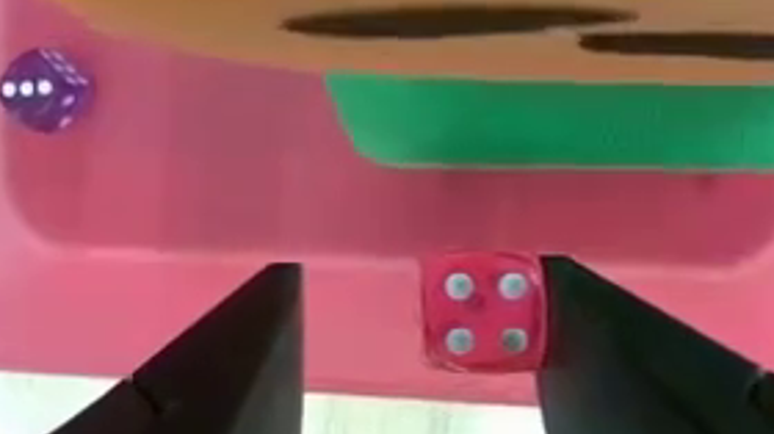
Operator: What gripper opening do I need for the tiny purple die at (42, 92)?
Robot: 19 millimeters
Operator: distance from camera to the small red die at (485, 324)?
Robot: 99 millimeters
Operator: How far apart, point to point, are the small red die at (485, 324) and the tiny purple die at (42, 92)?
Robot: 128 millimeters
